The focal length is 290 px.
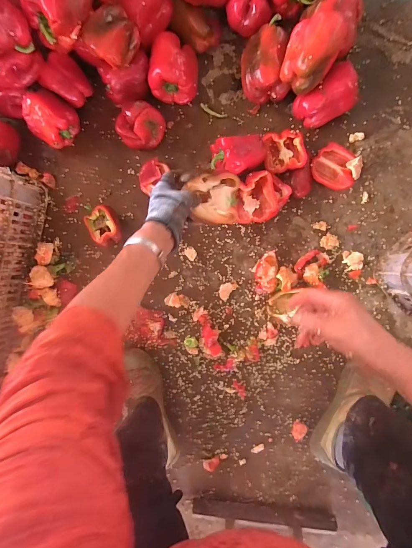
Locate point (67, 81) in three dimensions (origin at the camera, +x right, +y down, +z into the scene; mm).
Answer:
(-270, -375, 570)

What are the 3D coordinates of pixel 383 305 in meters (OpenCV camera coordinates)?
(0.365, 0.064, 0.602)

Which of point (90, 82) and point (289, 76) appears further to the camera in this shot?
point (90, 82)

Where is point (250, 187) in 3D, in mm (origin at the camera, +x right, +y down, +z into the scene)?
(85, -168, 567)

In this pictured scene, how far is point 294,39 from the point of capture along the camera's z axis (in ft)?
1.64

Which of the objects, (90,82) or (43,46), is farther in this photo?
(90,82)

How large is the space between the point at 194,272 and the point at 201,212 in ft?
0.55

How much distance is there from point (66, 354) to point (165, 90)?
1.753 feet

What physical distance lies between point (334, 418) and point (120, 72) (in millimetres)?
772

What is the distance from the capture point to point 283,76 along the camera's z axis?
19.90 inches

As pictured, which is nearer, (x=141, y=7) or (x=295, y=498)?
(x=141, y=7)

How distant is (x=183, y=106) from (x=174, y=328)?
0.47 m

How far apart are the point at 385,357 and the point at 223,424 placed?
44.1 cm

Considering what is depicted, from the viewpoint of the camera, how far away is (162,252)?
0.41 metres

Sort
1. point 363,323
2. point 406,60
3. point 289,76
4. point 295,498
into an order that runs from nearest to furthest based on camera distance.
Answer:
point 363,323
point 289,76
point 406,60
point 295,498

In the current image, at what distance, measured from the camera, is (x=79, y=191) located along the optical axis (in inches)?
25.51

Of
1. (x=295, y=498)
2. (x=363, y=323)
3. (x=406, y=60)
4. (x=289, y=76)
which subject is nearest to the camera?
(x=363, y=323)

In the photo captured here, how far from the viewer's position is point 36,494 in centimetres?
16.5

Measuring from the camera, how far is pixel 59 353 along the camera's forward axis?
0.26m

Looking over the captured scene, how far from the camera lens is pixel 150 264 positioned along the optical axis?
0.39m

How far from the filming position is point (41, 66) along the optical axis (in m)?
0.55

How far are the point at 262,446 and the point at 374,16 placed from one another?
2.957 ft

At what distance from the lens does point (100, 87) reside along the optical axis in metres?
0.63
